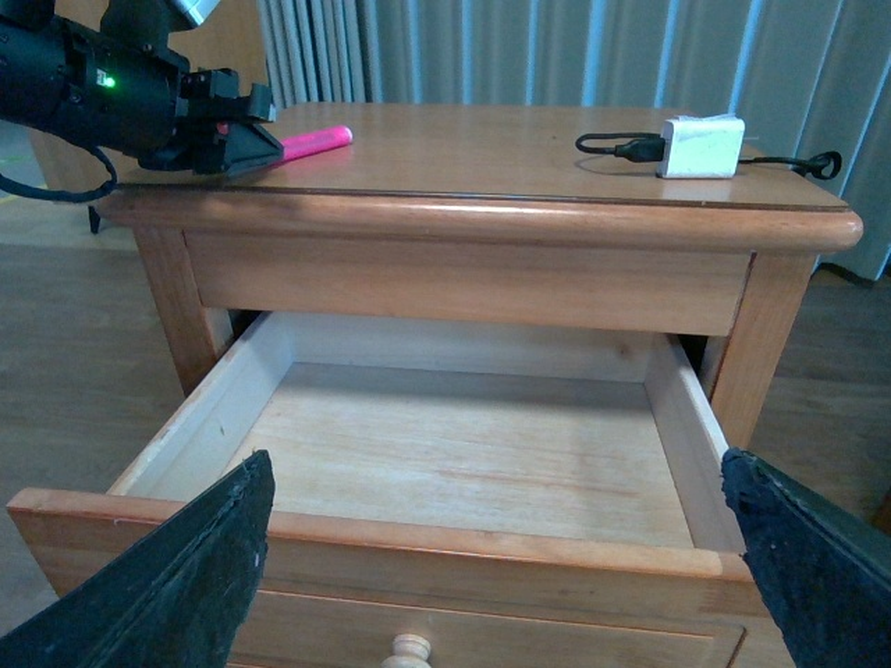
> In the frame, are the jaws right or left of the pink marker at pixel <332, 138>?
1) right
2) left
1
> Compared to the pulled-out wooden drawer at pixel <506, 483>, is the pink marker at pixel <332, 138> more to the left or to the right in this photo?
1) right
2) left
2
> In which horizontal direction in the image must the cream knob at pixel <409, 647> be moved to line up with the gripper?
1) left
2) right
2
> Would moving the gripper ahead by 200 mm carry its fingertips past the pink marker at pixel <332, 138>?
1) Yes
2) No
2
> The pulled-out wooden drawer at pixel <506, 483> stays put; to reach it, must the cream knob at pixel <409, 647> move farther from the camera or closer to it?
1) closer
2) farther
2
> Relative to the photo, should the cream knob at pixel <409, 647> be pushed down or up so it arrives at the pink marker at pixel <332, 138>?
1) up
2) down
1
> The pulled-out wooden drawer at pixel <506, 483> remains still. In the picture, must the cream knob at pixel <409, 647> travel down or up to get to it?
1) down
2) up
2
